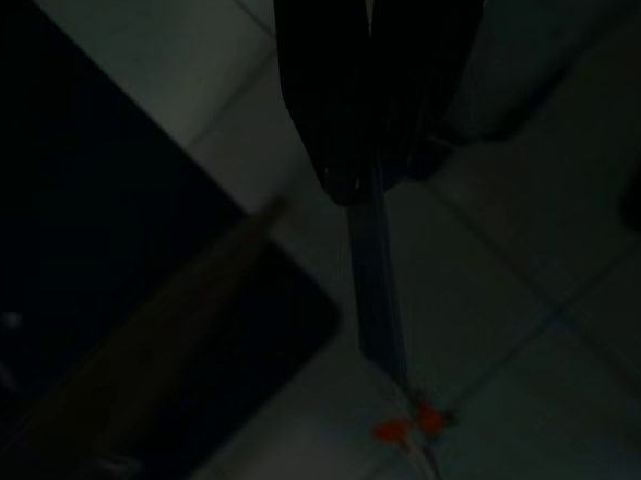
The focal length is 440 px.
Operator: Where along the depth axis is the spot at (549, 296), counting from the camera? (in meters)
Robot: Around 0.665 meters.
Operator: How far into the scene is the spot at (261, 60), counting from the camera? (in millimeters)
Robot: About 708 millimeters from the camera.
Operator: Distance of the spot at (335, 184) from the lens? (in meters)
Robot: The camera is 0.090 meters from the spot at (335, 184).
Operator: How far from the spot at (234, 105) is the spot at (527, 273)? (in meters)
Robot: The distance is about 0.521 meters.
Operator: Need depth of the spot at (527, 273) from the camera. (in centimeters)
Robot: Somewhere near 66.6 centimeters.
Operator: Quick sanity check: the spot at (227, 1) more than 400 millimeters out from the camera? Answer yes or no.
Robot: yes
